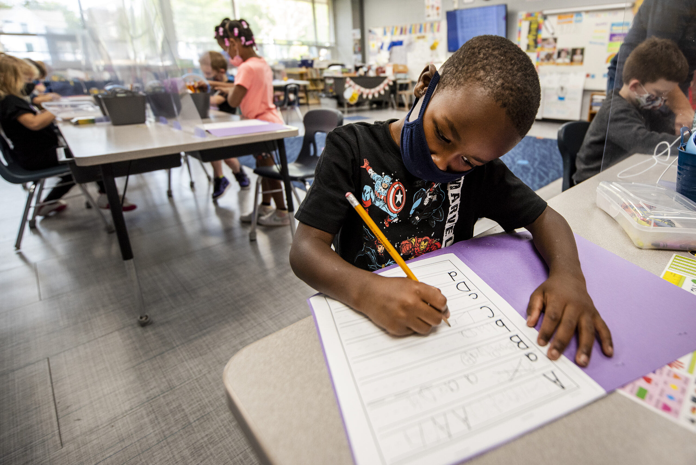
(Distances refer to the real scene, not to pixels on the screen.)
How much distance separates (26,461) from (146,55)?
2151 millimetres

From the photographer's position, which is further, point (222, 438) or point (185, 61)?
point (185, 61)

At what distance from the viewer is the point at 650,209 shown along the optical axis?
0.72 metres

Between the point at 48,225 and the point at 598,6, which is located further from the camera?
the point at 598,6

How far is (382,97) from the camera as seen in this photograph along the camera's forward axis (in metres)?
7.50

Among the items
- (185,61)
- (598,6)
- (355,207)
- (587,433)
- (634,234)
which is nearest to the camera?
(587,433)

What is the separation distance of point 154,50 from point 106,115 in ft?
2.15

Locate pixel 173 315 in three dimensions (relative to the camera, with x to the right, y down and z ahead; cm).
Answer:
(-77, 37, 156)

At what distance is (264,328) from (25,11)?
4.95 meters

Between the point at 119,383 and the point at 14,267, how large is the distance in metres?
1.38

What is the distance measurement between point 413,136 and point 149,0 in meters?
2.09

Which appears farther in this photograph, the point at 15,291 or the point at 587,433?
the point at 15,291

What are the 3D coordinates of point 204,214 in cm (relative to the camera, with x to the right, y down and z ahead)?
(-109, -14, 270)

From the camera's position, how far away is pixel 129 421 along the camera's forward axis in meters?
1.06

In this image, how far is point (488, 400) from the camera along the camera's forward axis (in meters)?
0.33

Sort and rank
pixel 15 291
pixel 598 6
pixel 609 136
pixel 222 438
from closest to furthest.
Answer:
pixel 222 438
pixel 609 136
pixel 15 291
pixel 598 6

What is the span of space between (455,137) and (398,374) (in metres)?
0.37

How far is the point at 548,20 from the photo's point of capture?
592 cm

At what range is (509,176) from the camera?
2.41 ft

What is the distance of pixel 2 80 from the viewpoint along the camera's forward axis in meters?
2.23

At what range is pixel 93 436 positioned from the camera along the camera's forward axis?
1.02 metres

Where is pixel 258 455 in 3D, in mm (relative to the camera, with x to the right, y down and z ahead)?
(-78, 194, 310)

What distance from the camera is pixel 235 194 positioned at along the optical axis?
3.14 metres
